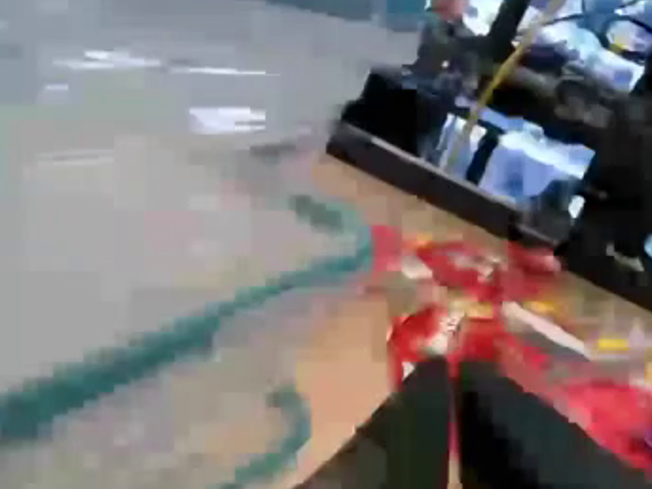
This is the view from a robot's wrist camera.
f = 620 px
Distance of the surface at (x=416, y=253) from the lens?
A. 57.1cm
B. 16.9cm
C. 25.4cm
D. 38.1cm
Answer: A.
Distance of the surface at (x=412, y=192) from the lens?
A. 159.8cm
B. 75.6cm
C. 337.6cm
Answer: B.
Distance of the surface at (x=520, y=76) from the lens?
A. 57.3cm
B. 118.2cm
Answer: A.
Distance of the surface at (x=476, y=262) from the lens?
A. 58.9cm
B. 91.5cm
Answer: A.
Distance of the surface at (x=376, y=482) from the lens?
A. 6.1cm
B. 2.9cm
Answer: A.
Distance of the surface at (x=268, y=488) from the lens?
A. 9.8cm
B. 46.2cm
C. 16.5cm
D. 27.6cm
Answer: D.
